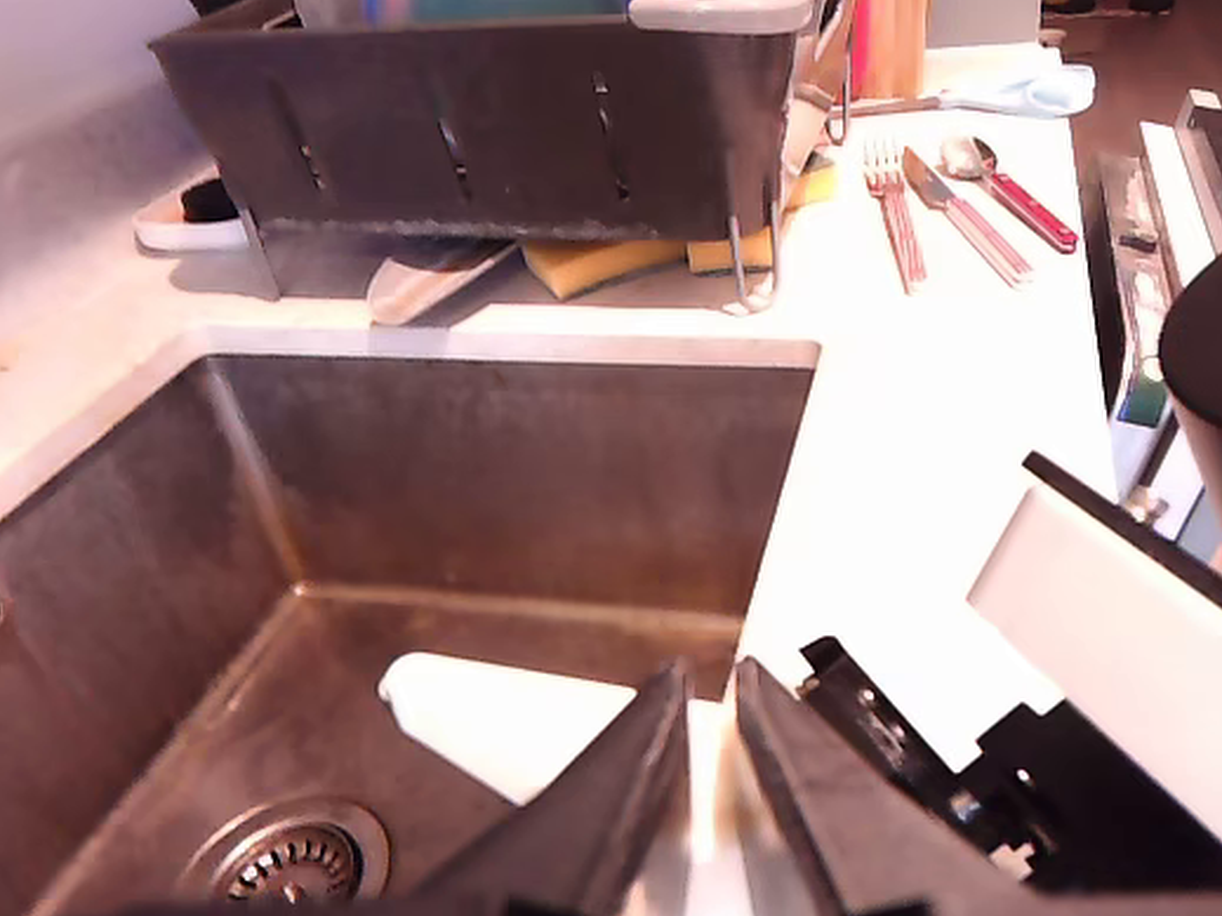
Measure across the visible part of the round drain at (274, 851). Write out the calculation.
Actual size ≈ 9.7 cm
Edges: (201, 851), (387, 851)
Size in the image = 387 - 201 = 186 px
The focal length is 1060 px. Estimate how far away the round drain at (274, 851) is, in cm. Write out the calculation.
Distance = focal length * actual size / size in the image = 1060 * 9.7 / 186 = 55.3 cm
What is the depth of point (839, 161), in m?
0.678
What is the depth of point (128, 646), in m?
0.581
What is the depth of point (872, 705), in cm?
21.4
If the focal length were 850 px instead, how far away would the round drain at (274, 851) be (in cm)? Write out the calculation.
Distance = focal length * actual size / size in the image = 850 * 9.7 / 186 = 44.3 cm
